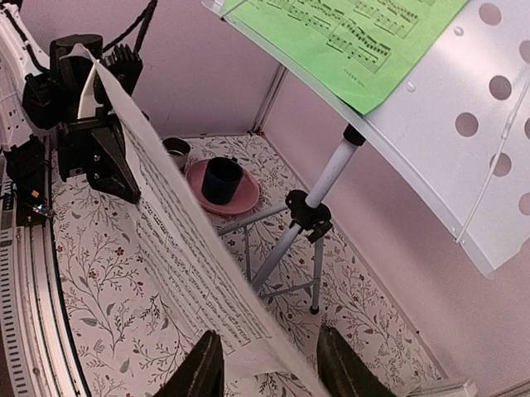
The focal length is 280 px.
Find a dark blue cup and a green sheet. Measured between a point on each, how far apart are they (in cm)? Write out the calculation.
Dark blue cup: pixel (218, 169), depth ≈ 70.2 cm
Green sheet: pixel (359, 45), depth ≈ 20.2 cm
Offset in the image plane ≈ 20.6 cm
Depth offset = 70.2 - 20.2 = 50.0 cm
Straight-line distance = √(offset in the image plane² + depth offset²) = √(20.6² + 50.0²) = 54.1 cm
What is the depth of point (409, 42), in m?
0.180
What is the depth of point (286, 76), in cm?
91.4
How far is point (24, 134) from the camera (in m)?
0.391
